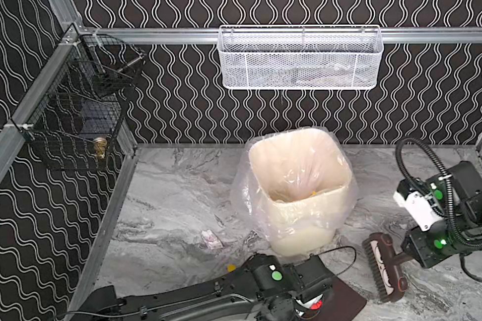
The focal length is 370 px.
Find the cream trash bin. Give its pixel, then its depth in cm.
(303, 176), 95.0 cm
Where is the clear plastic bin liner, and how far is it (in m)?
(297, 187), 0.961 m
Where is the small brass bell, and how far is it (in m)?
(101, 143), 0.829 m
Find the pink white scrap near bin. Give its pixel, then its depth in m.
(212, 240), 0.997 m
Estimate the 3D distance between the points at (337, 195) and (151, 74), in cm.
66.7
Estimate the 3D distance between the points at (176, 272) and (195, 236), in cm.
11.2
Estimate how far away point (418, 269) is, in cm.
95.8
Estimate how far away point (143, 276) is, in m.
0.945
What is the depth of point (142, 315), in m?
0.440
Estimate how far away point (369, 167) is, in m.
1.168
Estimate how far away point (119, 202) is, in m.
1.111
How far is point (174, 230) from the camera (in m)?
1.026
